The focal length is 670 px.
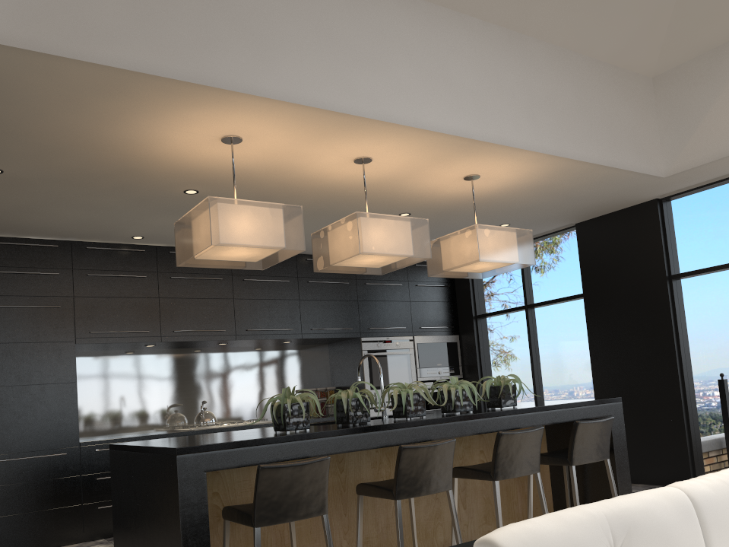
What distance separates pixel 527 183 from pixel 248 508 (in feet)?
10.9

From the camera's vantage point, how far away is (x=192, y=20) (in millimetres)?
3291

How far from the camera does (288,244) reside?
12.0ft

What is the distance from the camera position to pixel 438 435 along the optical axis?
361 cm

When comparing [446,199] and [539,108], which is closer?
[539,108]

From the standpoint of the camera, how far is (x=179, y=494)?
278 centimetres

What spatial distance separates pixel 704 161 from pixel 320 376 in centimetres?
443

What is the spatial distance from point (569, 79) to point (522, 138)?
0.76 m

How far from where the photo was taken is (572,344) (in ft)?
22.1

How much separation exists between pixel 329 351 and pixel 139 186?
3.65 meters

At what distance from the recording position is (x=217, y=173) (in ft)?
14.6

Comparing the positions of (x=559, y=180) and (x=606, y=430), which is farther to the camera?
(x=559, y=180)

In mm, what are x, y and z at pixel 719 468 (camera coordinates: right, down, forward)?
(2955, 1616, 5444)

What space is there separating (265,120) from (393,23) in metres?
0.99

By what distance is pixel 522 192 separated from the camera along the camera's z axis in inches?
215

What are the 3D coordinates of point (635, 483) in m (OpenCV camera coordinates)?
(2.48, 1.91, 5.96)

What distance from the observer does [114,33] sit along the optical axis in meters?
3.06

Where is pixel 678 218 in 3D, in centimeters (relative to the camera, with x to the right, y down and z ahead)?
(274, -47, 590)

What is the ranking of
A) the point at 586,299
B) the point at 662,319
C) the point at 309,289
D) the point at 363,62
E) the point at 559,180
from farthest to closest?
the point at 309,289
the point at 586,299
the point at 662,319
the point at 559,180
the point at 363,62

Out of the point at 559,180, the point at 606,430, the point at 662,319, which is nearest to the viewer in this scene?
the point at 606,430

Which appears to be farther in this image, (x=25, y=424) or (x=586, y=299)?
(x=586, y=299)

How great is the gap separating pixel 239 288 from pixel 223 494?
325cm

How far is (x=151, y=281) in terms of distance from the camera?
6057 millimetres
